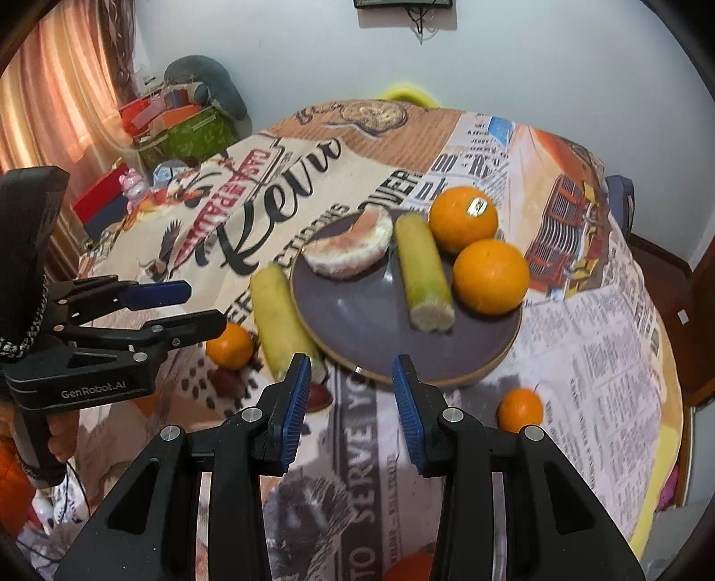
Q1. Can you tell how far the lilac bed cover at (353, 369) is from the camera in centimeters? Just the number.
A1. not in view

Q2. Estimate depth: the plate. (in centimeters) Just the number.
A2. 22.1

Q3. Is a small orange visible? True or false?
A3. true

